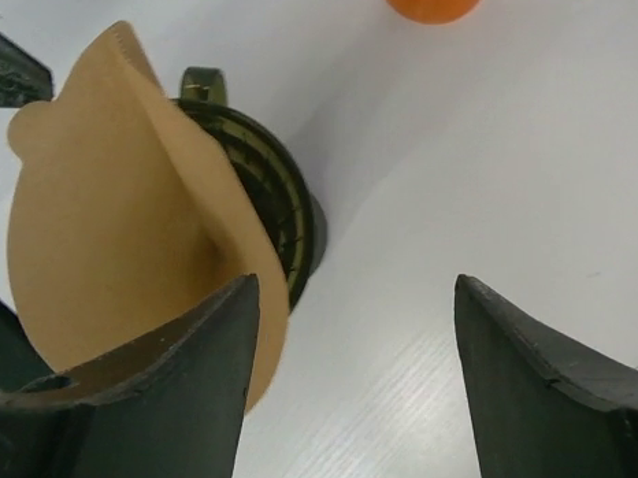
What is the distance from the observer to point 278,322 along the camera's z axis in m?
0.17

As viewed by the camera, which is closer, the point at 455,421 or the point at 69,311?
the point at 69,311

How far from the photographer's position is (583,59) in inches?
15.86

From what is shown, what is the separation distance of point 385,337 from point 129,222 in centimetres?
26.0

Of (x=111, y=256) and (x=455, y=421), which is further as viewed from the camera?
(x=455, y=421)

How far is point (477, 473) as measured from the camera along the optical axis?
15.87 inches

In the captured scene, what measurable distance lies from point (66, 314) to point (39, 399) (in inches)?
4.72

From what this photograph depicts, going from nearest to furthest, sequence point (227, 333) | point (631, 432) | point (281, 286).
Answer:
point (631, 432) < point (227, 333) < point (281, 286)

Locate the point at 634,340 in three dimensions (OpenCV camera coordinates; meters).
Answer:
(0.245, 0.079, 0.397)

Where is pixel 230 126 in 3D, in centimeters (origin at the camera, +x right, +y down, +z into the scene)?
(-3.4, -4.4, 21.2)

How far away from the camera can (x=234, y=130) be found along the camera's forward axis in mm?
212

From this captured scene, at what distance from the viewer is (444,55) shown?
16.11 inches

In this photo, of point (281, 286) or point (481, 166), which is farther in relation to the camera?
point (481, 166)

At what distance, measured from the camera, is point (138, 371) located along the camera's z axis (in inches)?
3.33

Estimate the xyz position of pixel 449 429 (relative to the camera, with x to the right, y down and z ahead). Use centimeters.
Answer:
(10.0, 14.5, 40.5)

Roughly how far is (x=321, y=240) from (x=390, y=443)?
16.3 centimetres

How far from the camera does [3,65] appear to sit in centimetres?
14.6

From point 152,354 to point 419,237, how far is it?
0.33m

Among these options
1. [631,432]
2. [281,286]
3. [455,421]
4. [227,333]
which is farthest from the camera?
[455,421]

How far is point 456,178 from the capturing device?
0.41m

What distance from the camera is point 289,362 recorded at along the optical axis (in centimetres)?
41.3

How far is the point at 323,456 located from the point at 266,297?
280 millimetres

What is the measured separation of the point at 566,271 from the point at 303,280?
0.27 metres
